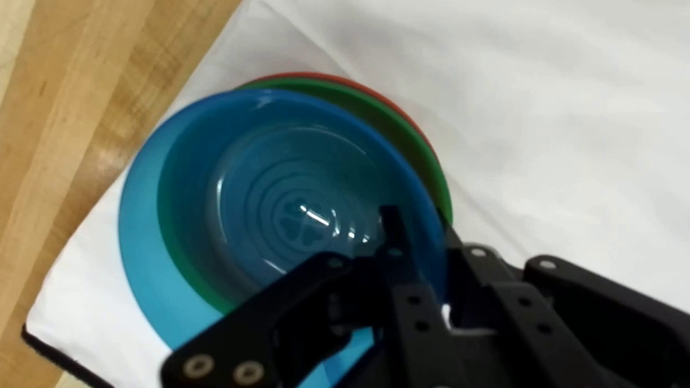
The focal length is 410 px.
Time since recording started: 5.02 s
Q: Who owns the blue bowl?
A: Can't tell from the photo.
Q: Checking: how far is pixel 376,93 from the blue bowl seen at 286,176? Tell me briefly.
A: It's about 5.8 cm.
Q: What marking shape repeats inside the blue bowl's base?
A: Rings
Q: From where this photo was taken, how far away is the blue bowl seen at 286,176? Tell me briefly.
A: It's roughly 19.8 cm from the lens.
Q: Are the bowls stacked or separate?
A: The bowls are stacked together.
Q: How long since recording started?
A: It has been 5.02 s since recording started.
